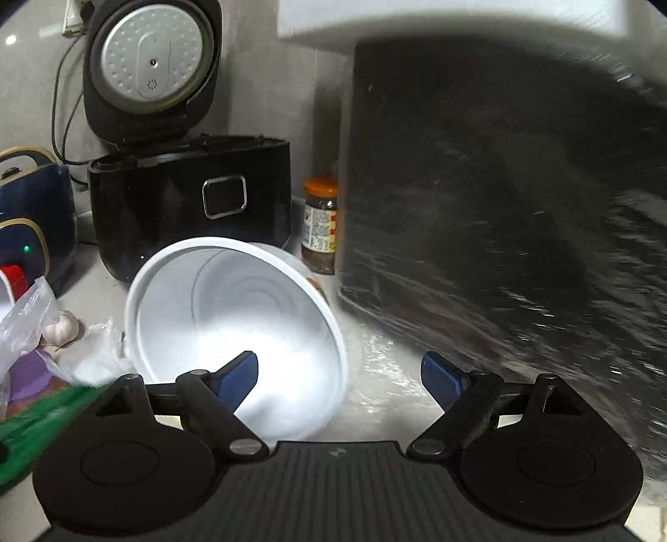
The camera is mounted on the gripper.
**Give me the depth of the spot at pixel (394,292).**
Roughly 27.2 cm from the viewpoint.

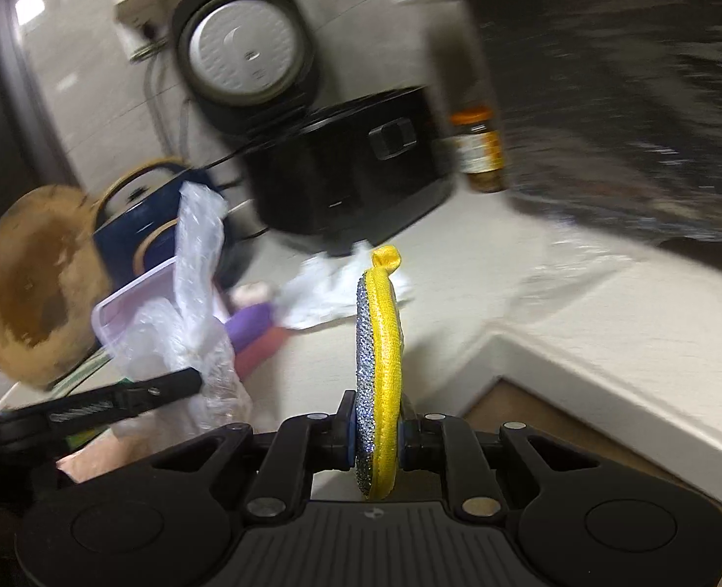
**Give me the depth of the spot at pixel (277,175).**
Roughly 45.4 cm from the viewpoint.

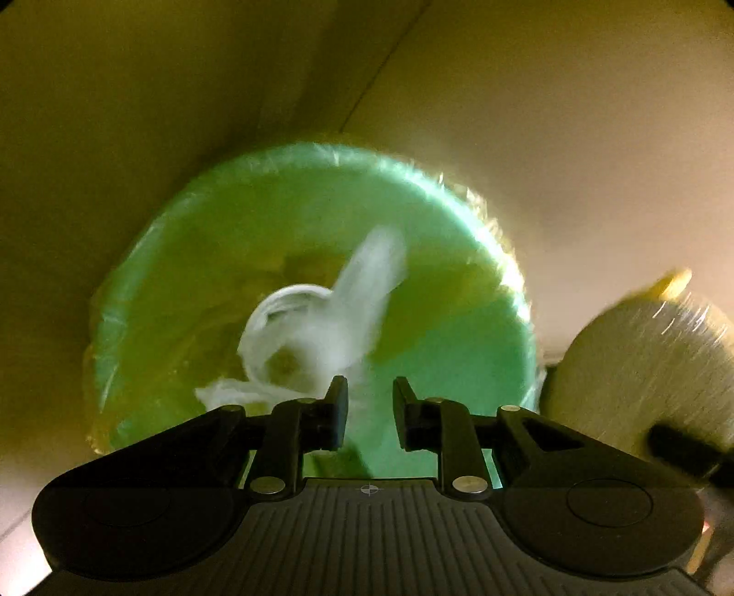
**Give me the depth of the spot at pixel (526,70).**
Roughly 13.5 cm from the viewpoint.

